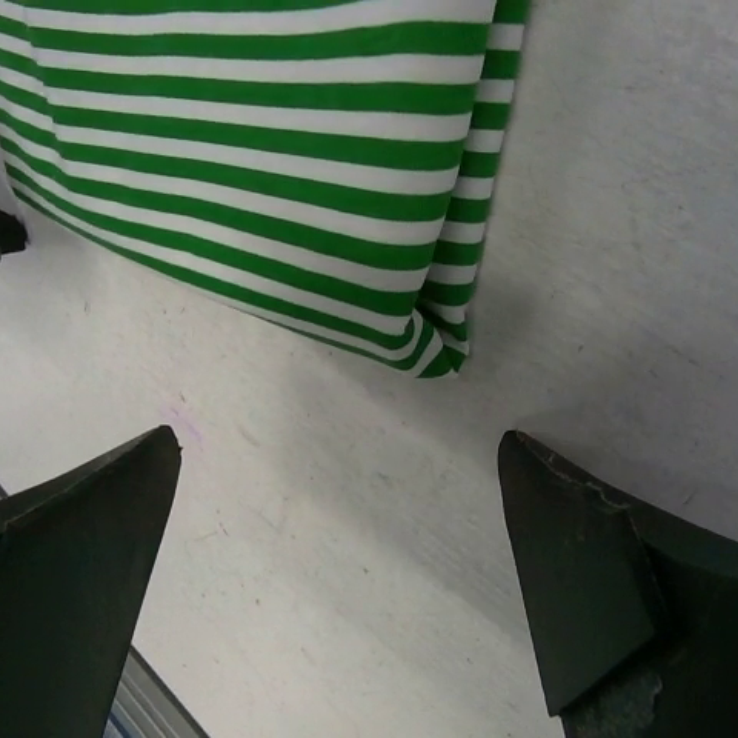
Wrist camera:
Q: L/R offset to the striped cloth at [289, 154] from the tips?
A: 1.0 centimeters left
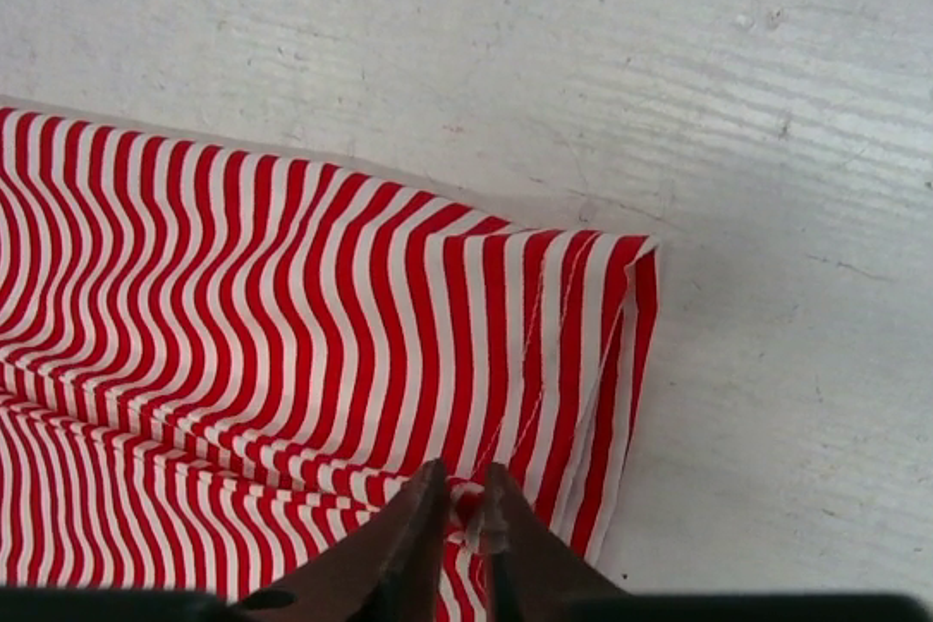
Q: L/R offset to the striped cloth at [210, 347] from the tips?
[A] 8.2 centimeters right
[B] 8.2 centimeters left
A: B
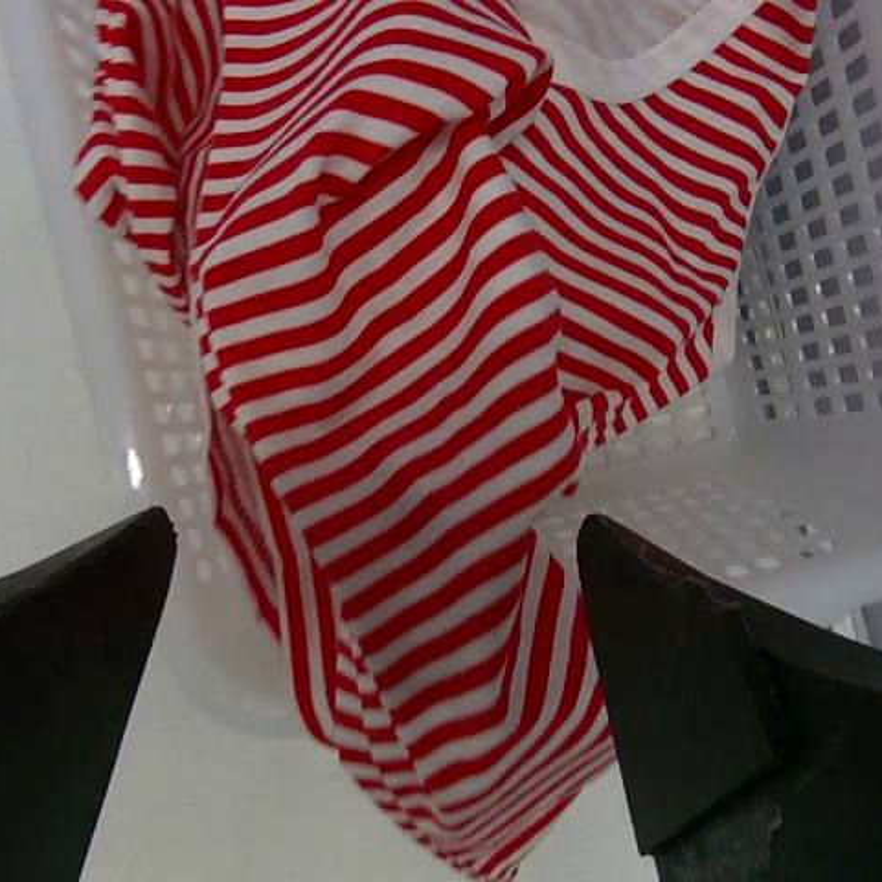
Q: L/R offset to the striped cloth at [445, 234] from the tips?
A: 1.6 centimeters right
